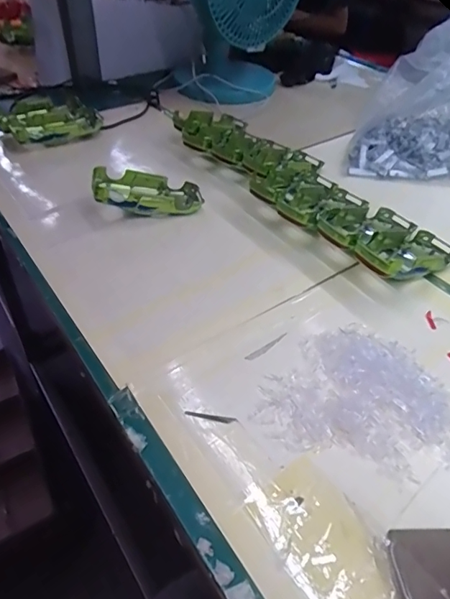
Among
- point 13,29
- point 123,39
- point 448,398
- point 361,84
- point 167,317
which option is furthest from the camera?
point 13,29

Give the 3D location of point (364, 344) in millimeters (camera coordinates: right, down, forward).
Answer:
(122, 39, 405)

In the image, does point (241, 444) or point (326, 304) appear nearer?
point (241, 444)

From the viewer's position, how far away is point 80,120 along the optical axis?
0.698m

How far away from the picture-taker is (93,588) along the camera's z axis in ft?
3.474

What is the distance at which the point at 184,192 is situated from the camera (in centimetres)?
57.9

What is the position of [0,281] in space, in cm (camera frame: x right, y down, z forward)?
(-56.0, -4.7, 115.3)

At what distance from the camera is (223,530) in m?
0.306

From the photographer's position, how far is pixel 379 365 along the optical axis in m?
0.389

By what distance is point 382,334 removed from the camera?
1.398 ft

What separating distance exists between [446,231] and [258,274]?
0.237m

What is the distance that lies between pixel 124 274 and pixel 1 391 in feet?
2.359

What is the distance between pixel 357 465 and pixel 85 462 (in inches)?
32.64

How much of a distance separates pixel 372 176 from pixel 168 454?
485 mm

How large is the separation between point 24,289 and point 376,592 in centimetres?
101.9

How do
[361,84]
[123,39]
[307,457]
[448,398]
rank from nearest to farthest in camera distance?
[307,457], [448,398], [123,39], [361,84]

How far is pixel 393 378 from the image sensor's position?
0.381m

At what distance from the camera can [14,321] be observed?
3.670 ft

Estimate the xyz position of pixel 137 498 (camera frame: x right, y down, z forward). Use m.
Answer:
(-0.182, 0.413, 0.998)

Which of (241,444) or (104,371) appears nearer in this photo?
(241,444)

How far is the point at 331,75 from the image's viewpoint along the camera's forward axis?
93.1 centimetres

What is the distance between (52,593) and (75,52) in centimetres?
108.3

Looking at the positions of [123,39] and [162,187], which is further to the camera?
[123,39]
